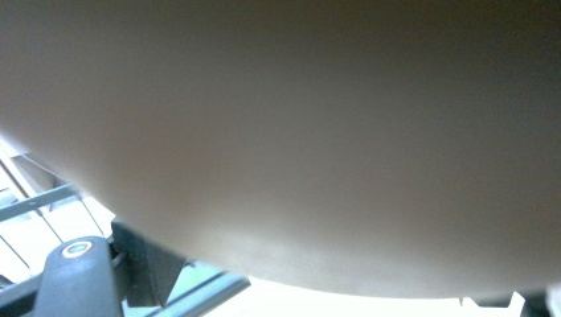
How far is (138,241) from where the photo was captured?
72mm

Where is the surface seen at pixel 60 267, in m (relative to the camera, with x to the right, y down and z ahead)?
(-0.048, 0.024, 0.062)

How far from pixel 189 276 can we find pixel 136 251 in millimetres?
192

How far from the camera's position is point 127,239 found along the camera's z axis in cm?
7.2

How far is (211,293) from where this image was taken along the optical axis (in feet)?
0.764

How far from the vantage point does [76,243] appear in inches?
2.79

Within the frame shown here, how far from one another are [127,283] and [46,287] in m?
0.020

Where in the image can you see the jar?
(298, 132)

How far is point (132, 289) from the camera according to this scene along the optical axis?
0.251 feet

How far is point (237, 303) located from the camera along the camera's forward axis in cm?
23.7

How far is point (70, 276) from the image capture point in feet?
0.194

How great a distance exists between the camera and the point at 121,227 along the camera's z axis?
0.071m

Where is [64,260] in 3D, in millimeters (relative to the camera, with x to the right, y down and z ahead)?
(-49, 23, 64)
